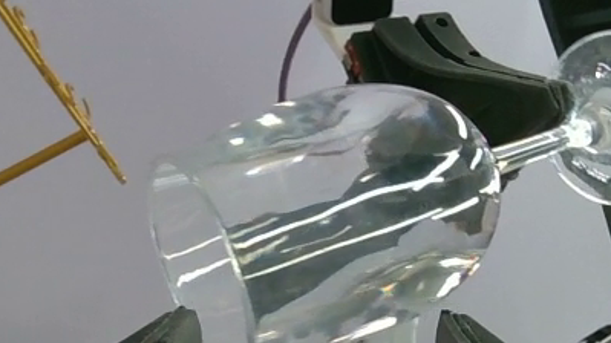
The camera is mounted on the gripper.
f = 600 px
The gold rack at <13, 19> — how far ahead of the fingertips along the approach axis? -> It's 11.6 inches.
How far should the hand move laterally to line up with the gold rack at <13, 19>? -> That's 8.5 inches to the left.
